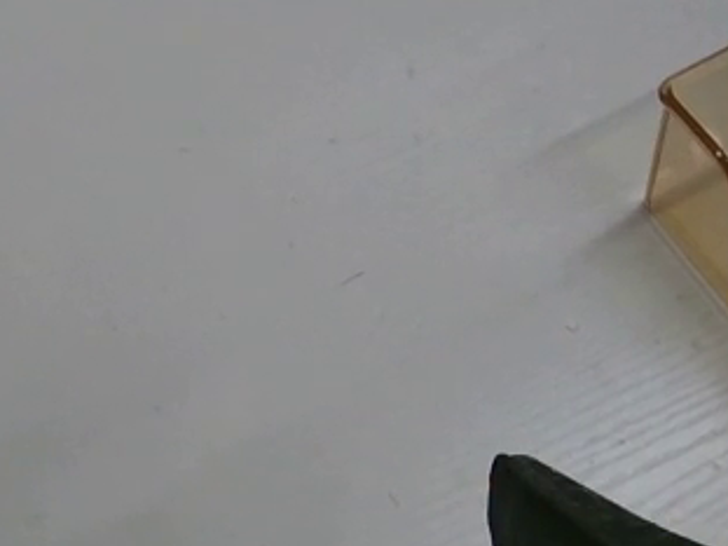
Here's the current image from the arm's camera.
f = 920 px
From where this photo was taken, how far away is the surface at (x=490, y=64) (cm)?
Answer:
39.6 centimeters.
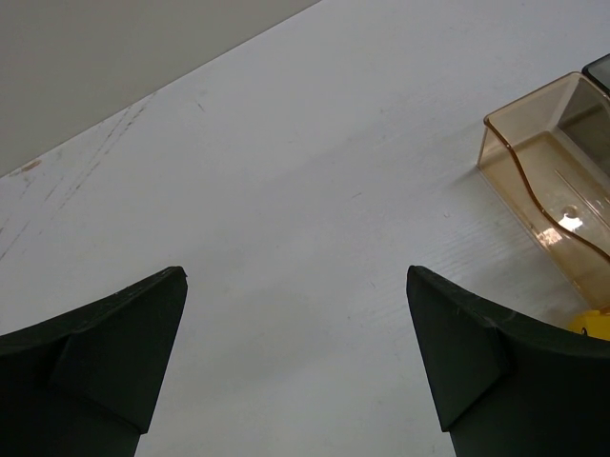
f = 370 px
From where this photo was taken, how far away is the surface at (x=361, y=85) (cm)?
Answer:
40.1 centimeters.
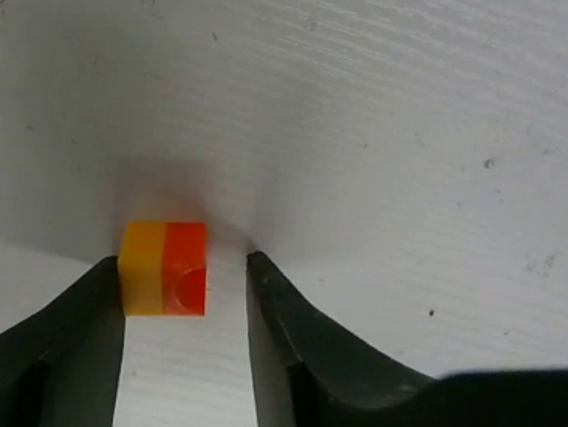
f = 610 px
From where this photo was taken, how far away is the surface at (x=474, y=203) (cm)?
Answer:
14.8 centimeters.
